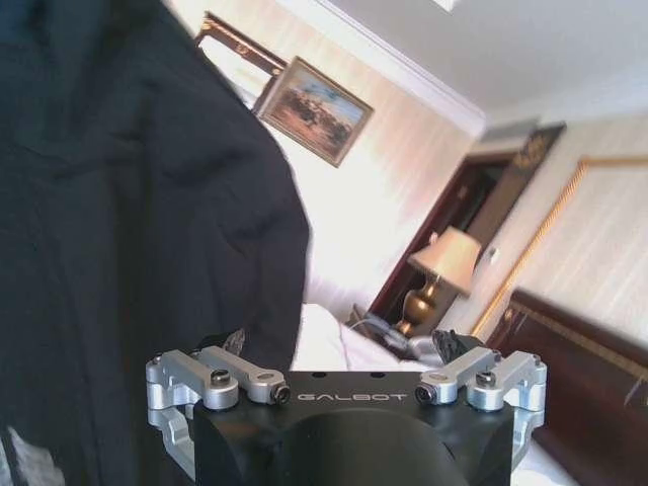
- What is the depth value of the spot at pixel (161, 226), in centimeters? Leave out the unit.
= 23.9
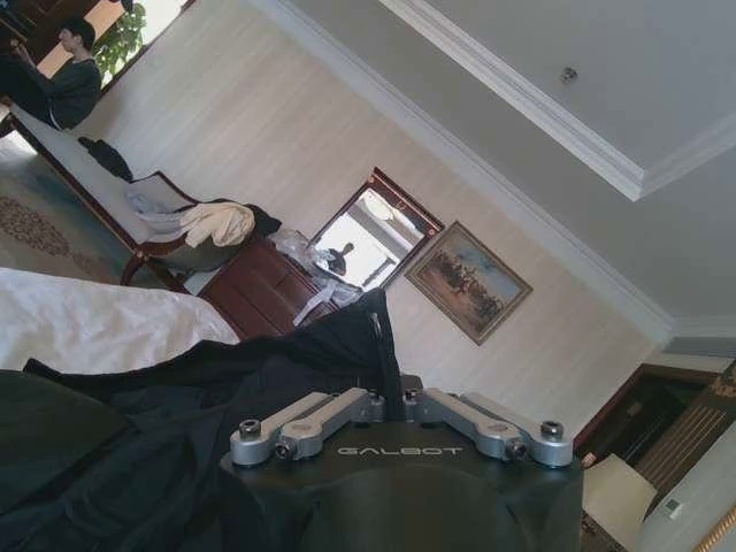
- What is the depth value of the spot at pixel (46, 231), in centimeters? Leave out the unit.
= 282.3
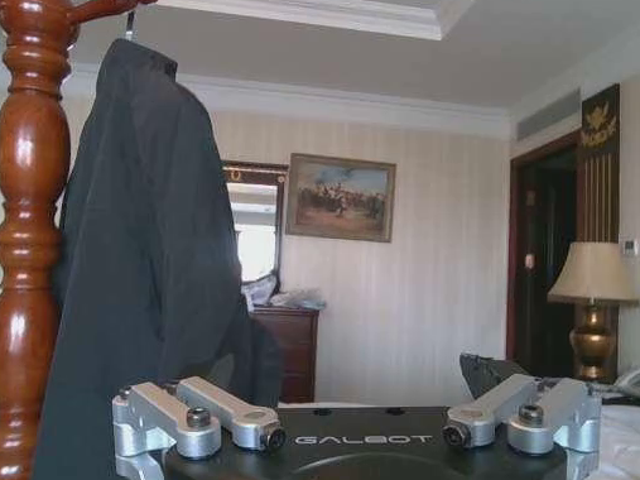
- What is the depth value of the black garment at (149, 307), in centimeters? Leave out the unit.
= 45.4
